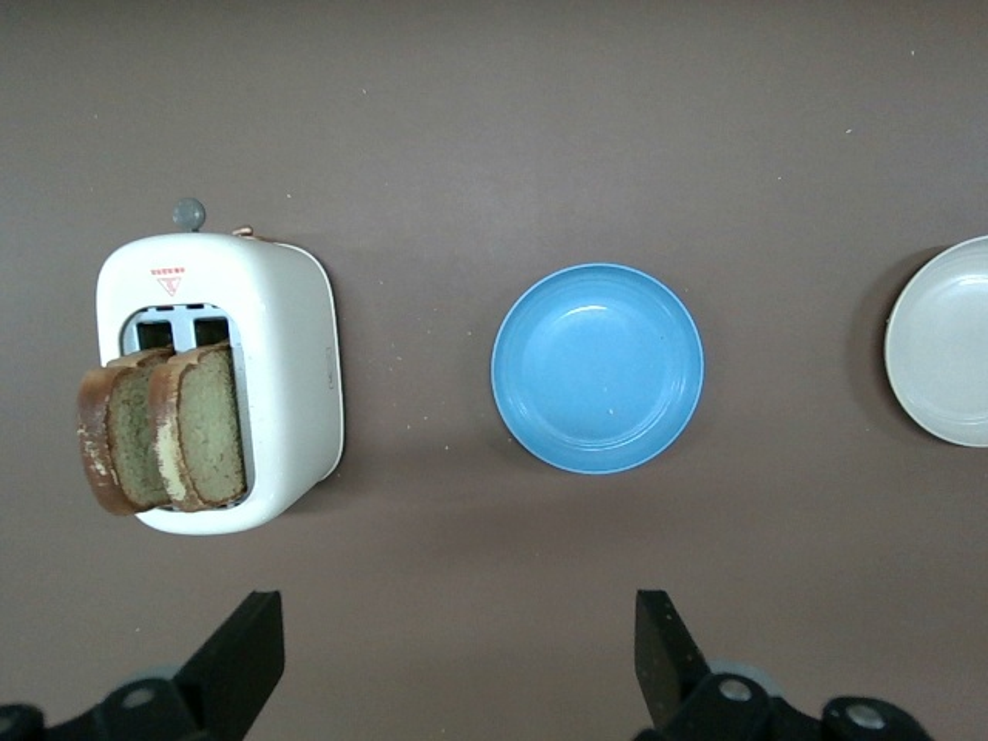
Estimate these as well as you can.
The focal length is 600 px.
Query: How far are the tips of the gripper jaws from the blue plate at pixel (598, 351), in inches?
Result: 17.0in
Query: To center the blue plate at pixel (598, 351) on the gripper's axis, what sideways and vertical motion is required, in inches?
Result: right by 4.1in; up by 2.0in
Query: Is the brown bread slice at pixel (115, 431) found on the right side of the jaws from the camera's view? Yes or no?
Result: no
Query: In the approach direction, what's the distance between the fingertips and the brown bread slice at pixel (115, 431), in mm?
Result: 201mm
